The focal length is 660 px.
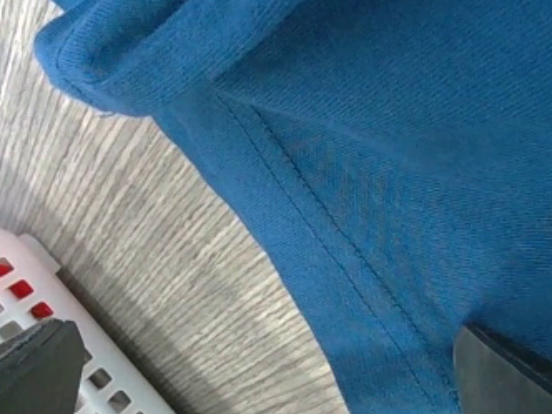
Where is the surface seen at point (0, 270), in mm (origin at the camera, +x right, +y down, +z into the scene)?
(-97, 22, 229)

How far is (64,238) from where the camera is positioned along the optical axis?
0.784 ft

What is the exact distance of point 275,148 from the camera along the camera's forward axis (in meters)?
0.154

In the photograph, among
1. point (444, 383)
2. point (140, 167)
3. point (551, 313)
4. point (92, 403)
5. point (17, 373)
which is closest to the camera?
point (17, 373)

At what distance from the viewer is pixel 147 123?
0.590 ft

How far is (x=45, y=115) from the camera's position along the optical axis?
0.673 ft

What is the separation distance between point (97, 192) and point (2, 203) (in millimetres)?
64

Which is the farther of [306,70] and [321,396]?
[321,396]

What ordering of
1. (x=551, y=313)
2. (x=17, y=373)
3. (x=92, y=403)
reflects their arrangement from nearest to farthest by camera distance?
(x=17, y=373)
(x=551, y=313)
(x=92, y=403)

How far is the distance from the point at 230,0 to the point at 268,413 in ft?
0.487

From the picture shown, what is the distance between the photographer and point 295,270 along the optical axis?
0.170m

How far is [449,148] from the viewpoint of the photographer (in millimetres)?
126

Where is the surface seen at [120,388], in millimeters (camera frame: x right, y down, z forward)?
(-56, 65, 230)

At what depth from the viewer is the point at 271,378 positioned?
209 millimetres

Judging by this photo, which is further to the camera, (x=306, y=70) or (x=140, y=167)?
(x=140, y=167)

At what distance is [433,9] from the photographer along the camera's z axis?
0.376 ft

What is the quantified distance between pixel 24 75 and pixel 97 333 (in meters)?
0.095

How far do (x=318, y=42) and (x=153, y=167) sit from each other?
0.077m

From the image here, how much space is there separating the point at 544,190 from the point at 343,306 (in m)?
0.063

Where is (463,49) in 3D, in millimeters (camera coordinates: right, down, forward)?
(33, -27, 115)

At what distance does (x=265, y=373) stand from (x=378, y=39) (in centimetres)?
12.5

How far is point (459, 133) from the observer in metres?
0.123

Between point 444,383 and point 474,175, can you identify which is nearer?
point 474,175
